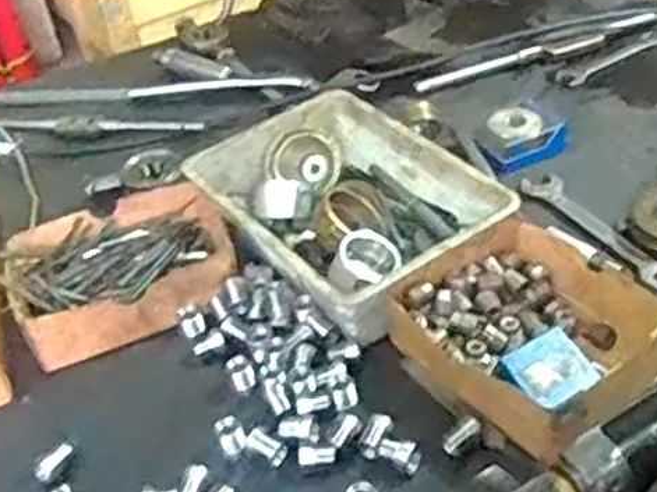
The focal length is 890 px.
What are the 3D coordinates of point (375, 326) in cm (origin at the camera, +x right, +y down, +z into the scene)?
(3.5, 6.0, 65.7)

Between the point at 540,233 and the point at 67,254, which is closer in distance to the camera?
the point at 540,233

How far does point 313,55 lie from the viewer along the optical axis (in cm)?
110.5

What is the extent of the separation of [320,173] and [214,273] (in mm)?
169

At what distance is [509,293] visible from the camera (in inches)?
25.84

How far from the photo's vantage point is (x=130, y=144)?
92.9 cm

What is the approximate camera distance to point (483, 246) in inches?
27.17

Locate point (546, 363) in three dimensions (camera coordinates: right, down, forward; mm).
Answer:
(146, 79, 594)

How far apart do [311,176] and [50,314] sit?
0.884 feet

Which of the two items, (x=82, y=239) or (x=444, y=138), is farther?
(x=444, y=138)

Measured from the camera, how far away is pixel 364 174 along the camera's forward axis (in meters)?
0.810

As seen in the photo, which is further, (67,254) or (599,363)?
(67,254)

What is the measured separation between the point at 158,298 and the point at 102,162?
0.927 feet

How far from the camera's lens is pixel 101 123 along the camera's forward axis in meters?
0.969

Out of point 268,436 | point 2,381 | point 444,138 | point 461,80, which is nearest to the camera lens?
point 268,436

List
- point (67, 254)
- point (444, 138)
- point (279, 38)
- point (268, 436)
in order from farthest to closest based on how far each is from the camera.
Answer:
point (279, 38) > point (444, 138) > point (67, 254) > point (268, 436)

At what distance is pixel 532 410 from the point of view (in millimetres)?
550

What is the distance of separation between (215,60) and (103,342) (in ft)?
1.463

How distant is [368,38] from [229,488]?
2.207ft

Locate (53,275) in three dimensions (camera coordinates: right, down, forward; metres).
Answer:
(-0.224, 0.024, 0.730)

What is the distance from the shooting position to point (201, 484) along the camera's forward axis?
572 millimetres

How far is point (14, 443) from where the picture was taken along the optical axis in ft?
2.076

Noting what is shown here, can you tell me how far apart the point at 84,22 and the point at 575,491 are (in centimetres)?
230.6
